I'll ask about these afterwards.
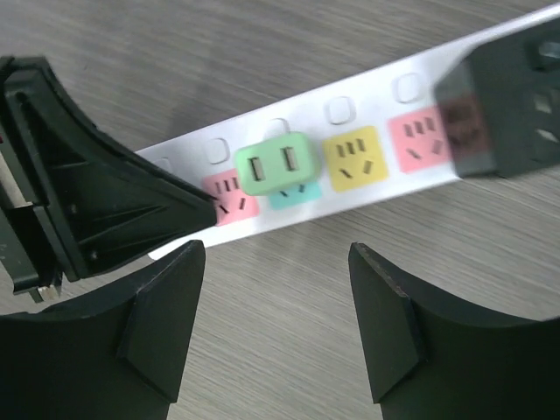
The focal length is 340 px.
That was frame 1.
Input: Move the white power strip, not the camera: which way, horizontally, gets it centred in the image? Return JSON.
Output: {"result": "left"}
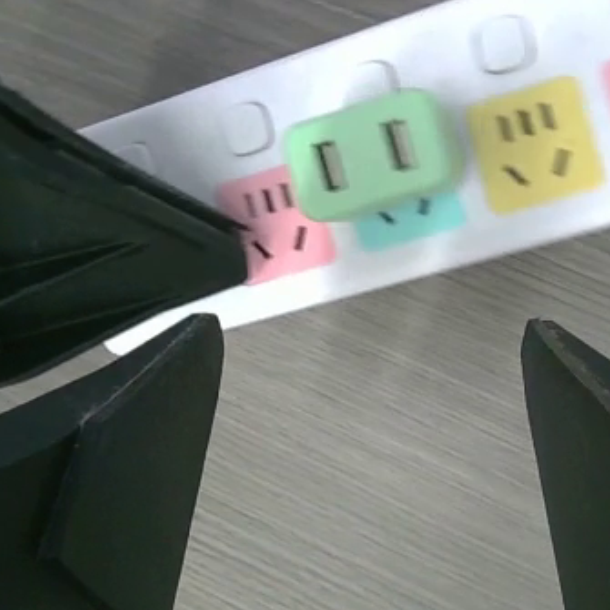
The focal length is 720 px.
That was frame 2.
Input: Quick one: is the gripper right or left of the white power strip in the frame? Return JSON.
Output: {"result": "left"}
